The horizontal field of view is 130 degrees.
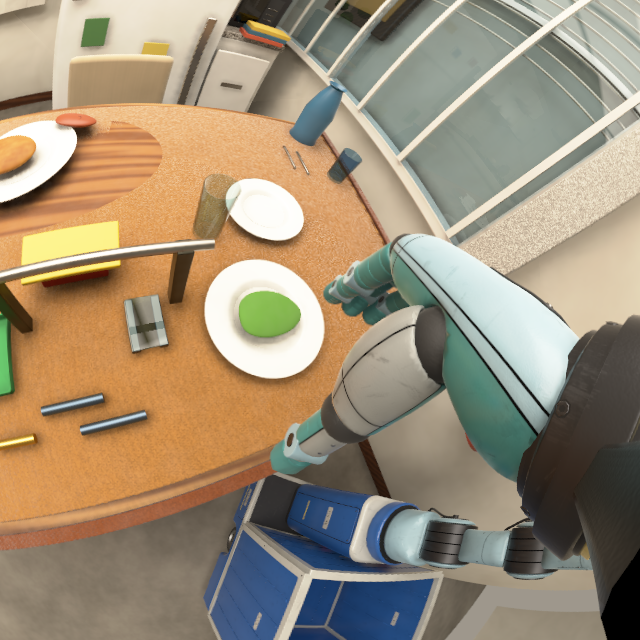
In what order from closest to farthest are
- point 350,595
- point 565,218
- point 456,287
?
point 456,287
point 565,218
point 350,595

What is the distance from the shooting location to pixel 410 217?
0.975 meters

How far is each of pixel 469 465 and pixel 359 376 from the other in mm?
1158

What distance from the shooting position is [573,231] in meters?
0.461

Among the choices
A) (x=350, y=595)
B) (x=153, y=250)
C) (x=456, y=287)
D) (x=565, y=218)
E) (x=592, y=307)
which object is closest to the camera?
(x=456, y=287)

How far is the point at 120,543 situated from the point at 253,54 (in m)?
2.409

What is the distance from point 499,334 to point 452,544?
2.238 feet

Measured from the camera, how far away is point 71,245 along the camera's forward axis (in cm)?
30.9

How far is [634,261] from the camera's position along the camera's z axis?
15.72 inches

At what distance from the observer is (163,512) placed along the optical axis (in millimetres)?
304

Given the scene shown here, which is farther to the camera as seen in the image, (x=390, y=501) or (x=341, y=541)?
(x=390, y=501)

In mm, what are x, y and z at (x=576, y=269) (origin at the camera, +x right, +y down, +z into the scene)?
(721, -142, 553)

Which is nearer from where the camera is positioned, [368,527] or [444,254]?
[444,254]

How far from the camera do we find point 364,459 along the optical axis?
1.422 meters

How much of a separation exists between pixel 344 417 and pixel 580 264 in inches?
33.90

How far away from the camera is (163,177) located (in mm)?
519

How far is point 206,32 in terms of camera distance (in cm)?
74.2

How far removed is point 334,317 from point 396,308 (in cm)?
40.5

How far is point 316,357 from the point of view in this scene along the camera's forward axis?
0.558 meters

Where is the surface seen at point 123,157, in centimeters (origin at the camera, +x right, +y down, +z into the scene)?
(-46.5, -38.4, 47.6)

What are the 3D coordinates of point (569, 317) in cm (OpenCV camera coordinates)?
(72.2, -0.7, 59.2)

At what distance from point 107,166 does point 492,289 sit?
0.735 metres

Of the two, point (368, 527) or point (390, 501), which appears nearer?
point (368, 527)
